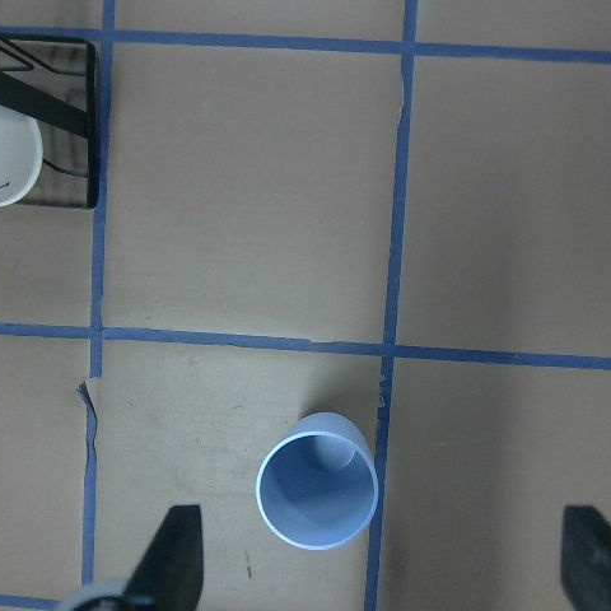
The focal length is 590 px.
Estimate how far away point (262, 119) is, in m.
0.470
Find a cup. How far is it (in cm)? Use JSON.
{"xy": [318, 484], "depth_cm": 46.9}
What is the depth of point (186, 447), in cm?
49.1
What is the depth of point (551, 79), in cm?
45.7
